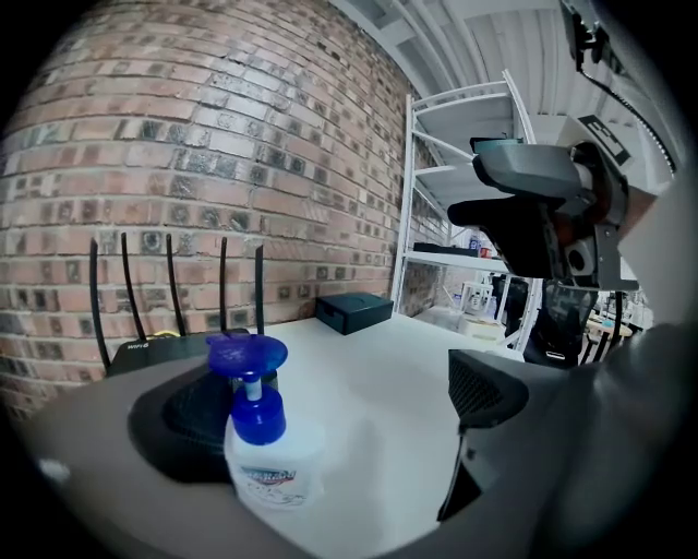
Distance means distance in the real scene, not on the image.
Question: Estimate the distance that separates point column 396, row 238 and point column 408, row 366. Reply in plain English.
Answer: Between point column 396, row 238 and point column 408, row 366, the distance is 0.647m.

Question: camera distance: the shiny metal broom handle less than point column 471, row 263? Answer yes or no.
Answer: I don't see a shiny metal broom handle.

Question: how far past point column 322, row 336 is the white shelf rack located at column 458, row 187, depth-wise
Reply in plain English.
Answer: The depth of the white shelf rack located at column 458, row 187 exceeds that of point column 322, row 336 by 0.347m.

